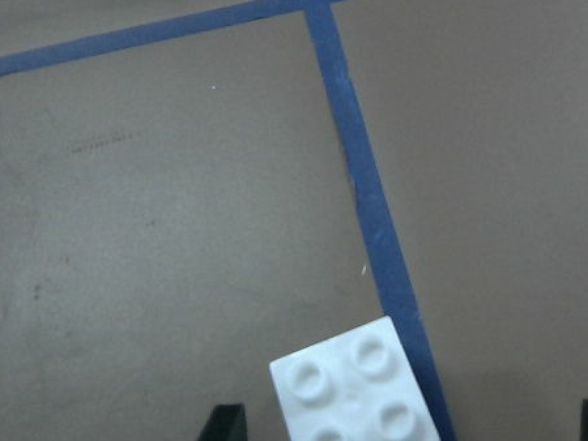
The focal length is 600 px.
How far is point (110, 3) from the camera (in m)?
0.23
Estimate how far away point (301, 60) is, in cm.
21.4
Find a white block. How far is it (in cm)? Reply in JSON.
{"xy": [358, 422], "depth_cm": 13.6}
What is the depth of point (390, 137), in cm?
19.7
